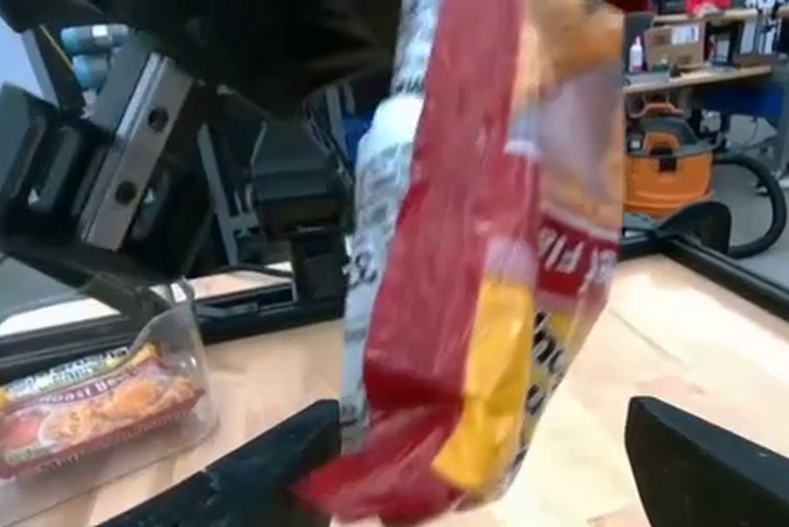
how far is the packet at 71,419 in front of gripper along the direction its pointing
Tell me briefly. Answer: 7.9 inches in the pointing direction.
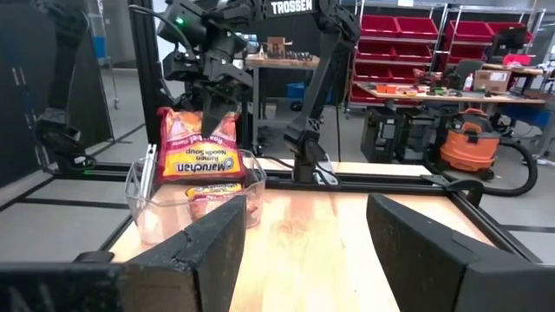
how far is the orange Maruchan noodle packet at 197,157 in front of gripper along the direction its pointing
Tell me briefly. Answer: 14.4 inches in the pointing direction.
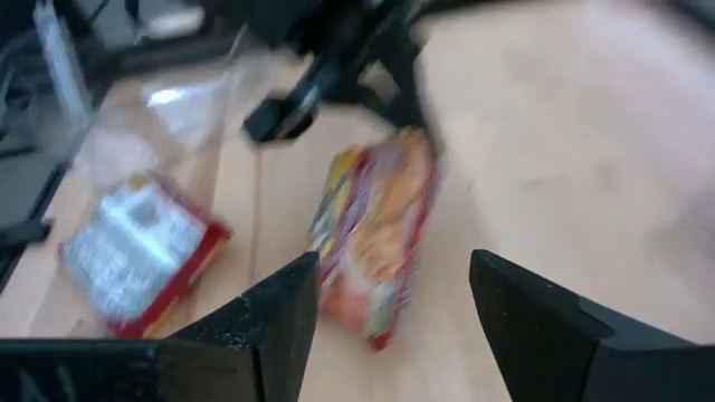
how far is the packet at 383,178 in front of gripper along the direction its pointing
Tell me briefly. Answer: 4.5 inches in the pointing direction.
